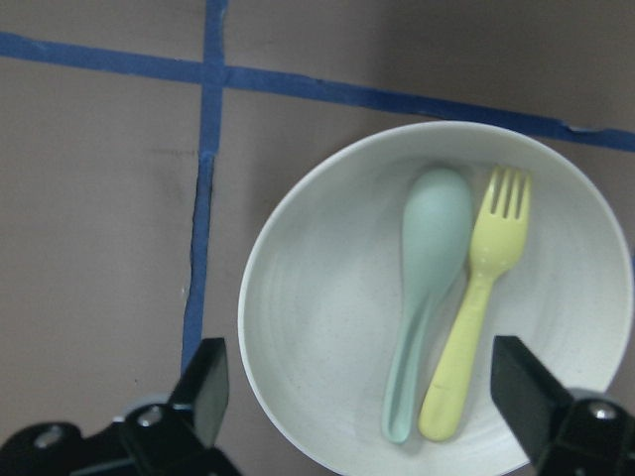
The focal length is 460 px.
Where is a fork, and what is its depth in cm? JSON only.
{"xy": [499, 235], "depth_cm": 22.8}
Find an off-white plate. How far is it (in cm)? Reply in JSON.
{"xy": [320, 304], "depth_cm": 25.6}
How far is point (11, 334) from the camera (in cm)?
25.1
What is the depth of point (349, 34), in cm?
21.9
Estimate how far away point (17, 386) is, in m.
0.260
